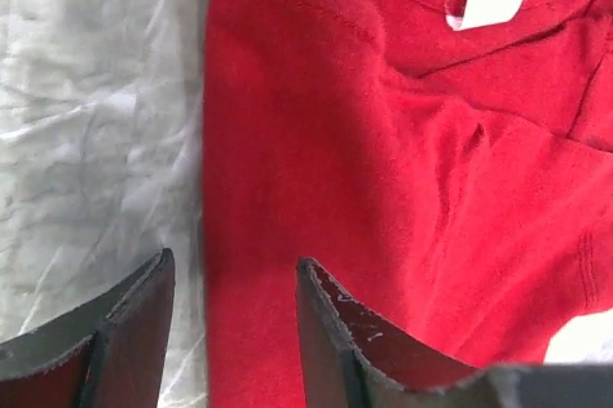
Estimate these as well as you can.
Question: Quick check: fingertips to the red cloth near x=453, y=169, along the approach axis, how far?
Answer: Around 1.4 in to go.

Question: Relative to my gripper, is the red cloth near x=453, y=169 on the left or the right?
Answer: Looks like right.

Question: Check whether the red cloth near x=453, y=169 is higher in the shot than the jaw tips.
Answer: Yes.

